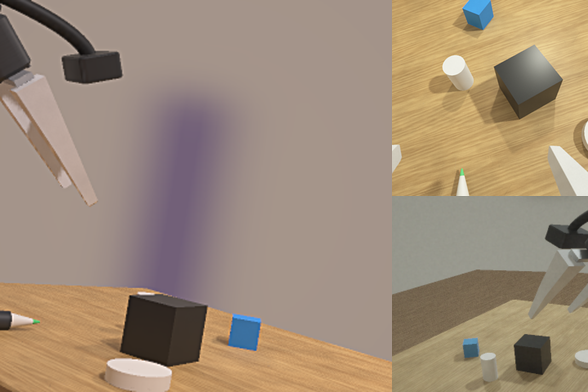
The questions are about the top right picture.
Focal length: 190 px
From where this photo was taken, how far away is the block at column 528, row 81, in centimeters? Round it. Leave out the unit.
21
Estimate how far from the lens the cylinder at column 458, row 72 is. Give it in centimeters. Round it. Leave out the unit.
24
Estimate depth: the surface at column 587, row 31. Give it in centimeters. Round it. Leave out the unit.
29
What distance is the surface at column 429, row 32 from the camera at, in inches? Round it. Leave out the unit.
13
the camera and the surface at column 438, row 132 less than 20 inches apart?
Yes
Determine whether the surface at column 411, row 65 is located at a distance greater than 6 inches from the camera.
Yes
